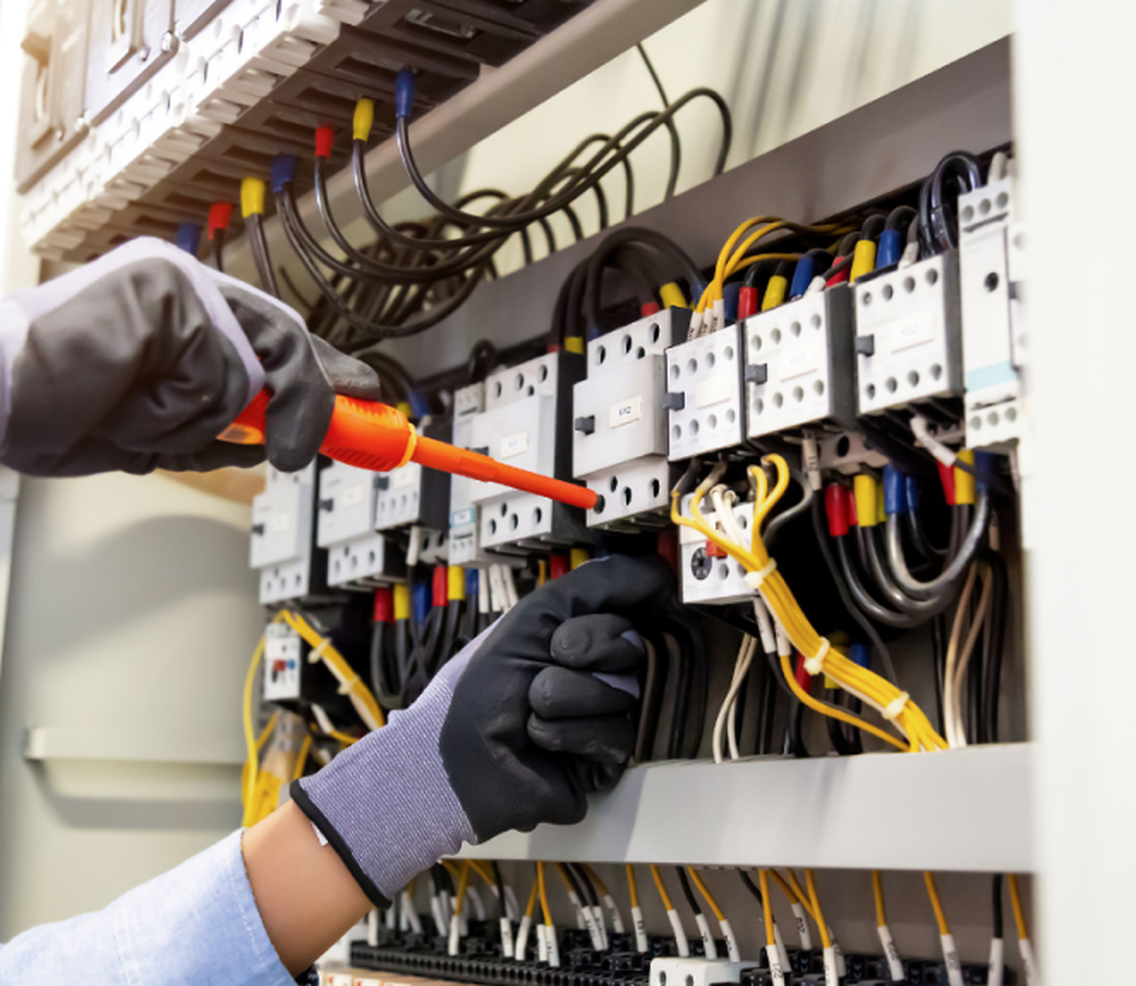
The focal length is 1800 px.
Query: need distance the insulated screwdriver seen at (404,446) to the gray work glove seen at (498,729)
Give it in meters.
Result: The estimated distance from the gray work glove seen at (498,729) to the insulated screwdriver seen at (404,446) is 0.124 m.
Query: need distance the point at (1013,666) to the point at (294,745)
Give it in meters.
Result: The estimated distance from the point at (294,745) to the point at (1013,666) is 0.455 m.
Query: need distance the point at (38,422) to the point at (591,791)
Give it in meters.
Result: The estimated distance from the point at (591,791) to the point at (38,422) is 0.279 m.
